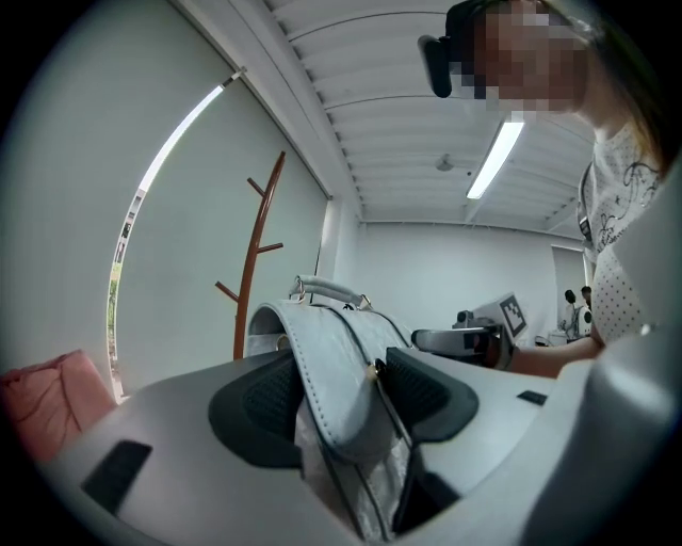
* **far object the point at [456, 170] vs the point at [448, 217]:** The point at [448, 217].
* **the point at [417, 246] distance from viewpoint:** 2.62 meters.
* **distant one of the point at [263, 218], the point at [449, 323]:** The point at [449, 323].
